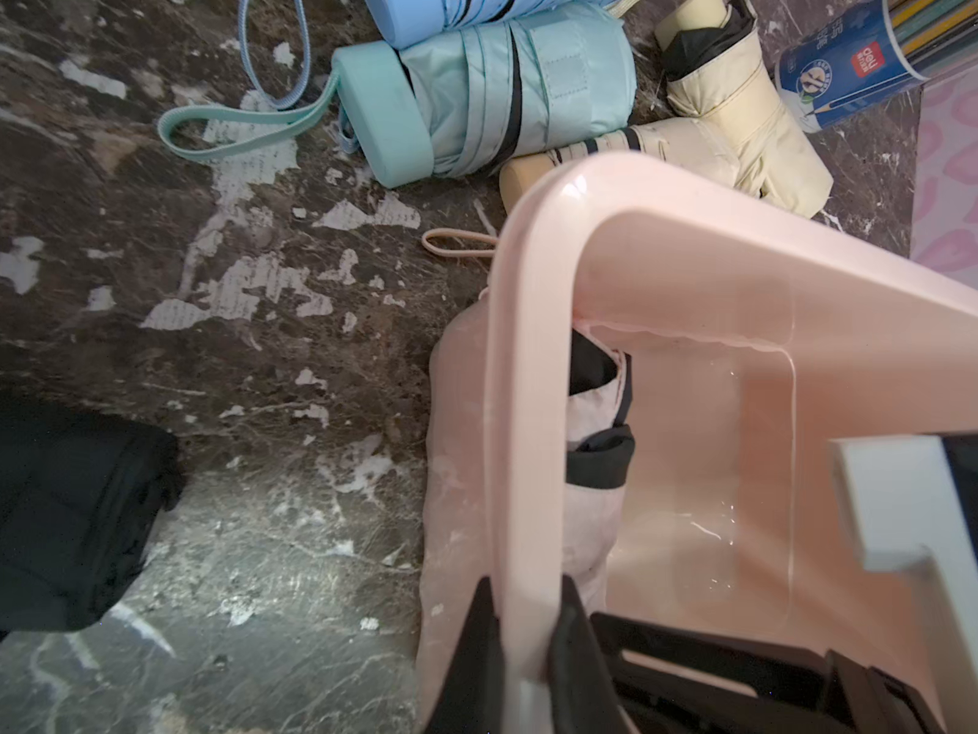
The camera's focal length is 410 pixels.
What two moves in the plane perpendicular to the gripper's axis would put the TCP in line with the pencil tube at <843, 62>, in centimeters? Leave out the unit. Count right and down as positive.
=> (21.8, -13.5)
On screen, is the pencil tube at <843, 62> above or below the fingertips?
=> above
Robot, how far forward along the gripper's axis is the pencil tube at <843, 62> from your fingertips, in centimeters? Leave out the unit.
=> 27.6
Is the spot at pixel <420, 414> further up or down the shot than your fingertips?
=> up
